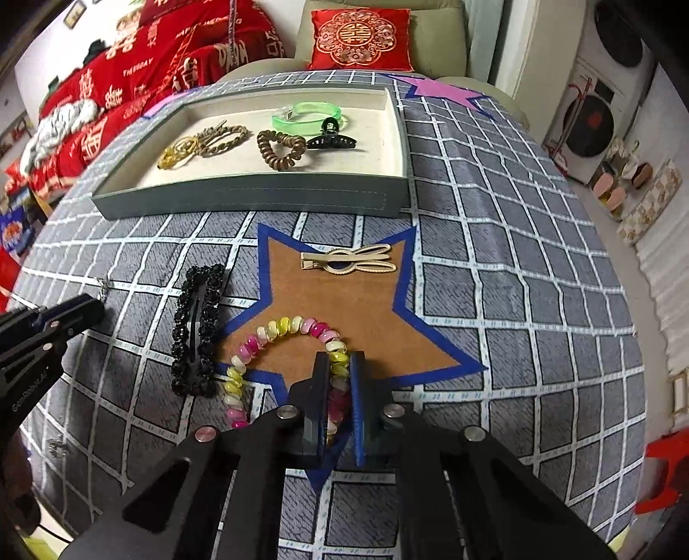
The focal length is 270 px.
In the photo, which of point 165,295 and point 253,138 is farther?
point 253,138

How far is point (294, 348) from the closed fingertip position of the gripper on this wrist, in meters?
0.025

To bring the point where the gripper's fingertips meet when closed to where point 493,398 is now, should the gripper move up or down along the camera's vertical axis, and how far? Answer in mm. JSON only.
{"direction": "down", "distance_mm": 19}

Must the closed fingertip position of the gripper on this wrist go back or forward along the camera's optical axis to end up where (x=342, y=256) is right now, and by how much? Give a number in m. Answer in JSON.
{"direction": "forward", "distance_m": 0.029}

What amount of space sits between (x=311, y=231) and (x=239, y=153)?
0.134 meters

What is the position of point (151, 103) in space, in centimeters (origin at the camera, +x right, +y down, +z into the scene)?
(-81.4, -83.4, 70.6)

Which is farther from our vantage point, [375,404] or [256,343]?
[256,343]

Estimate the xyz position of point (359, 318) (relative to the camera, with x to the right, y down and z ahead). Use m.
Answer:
(0.012, 0.013, 0.141)

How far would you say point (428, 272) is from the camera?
6.06 inches

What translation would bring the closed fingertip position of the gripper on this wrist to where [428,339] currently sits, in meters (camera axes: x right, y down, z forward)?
(0.048, -0.012, 0.006)

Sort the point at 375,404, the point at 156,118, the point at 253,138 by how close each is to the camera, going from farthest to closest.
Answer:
the point at 156,118 > the point at 253,138 > the point at 375,404

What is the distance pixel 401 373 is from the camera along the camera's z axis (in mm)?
126

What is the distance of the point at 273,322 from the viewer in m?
0.137

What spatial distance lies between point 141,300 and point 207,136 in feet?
0.686

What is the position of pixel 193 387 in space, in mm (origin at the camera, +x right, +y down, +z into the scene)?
(-75, 49, 118)

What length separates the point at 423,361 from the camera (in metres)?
0.129

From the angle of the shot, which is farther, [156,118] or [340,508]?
[156,118]

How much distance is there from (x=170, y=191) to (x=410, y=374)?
206 millimetres

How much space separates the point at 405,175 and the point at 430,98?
29.9cm

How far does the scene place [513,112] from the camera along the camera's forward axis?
0.483 meters

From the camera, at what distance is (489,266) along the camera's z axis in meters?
0.157

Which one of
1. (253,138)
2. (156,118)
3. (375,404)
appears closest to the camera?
(375,404)

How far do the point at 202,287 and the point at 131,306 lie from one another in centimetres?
6.5

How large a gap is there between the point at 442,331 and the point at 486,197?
0.137 meters

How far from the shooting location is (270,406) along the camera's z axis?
0.118 meters

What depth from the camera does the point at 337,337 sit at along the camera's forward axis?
0.435ft

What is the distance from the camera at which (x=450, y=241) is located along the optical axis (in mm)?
169
